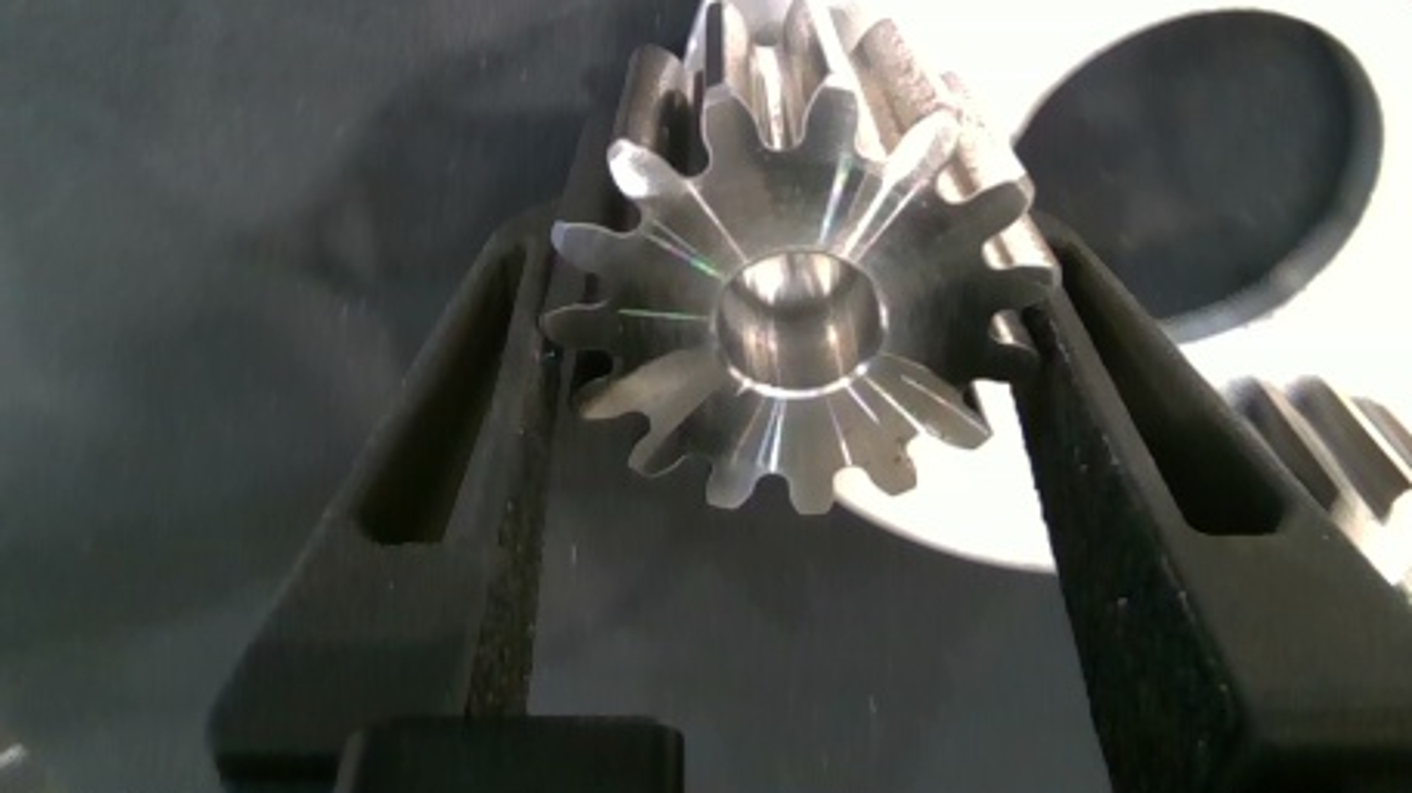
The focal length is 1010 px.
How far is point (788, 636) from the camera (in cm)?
19.6
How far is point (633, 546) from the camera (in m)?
0.186
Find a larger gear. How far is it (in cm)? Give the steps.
Location: (815, 274)
Opposite edges: (713, 462), (900, 37)
Size in the image = sqrt((900 - 713)^2 + (462 - 37)^2) = 464 px
Real size ≈ 5.0 cm
Distance from the camera = focal length * real size / size in the image = 1010 * 5.0 / 464 = 10.9 cm
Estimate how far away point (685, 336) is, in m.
0.100
